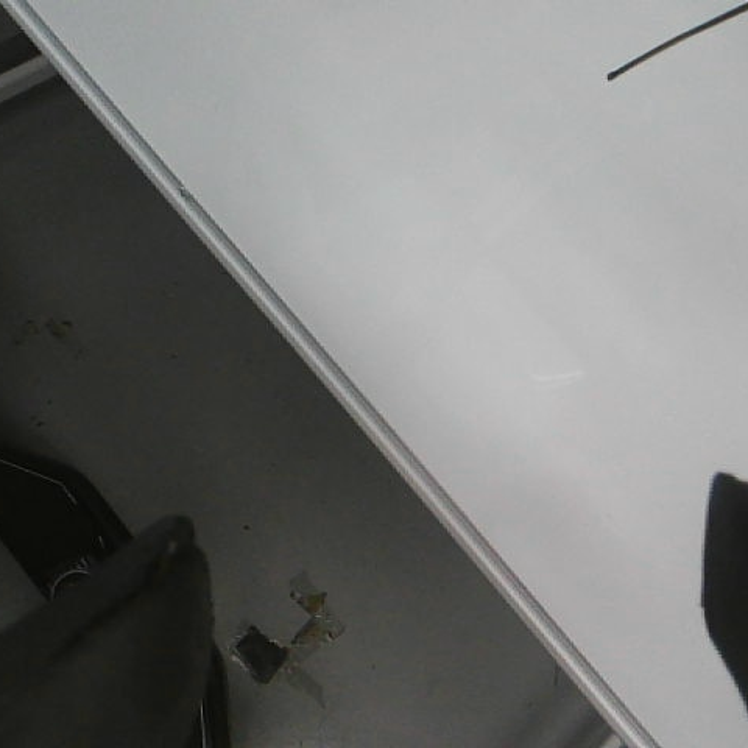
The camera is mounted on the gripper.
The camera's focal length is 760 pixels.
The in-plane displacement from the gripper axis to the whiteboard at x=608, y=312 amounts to 72 millimeters to the right and 32 millimeters down.
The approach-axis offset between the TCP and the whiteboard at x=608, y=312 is 233 millimeters.
